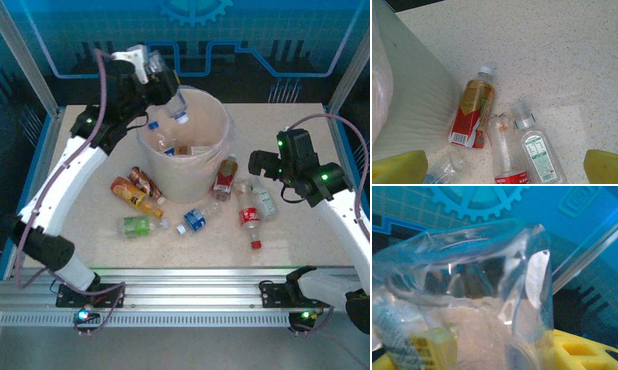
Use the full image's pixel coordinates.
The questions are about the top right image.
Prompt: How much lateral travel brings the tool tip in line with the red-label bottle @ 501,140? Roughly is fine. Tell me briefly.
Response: 5 millimeters left to line up with the red-label bottle @ 501,140.

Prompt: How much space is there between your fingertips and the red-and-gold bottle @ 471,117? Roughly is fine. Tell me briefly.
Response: The gap is 222 millimeters.

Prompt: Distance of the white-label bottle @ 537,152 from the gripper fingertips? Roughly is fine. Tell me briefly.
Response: Close to 201 millimeters.

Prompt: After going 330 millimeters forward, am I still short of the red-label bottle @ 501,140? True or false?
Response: False

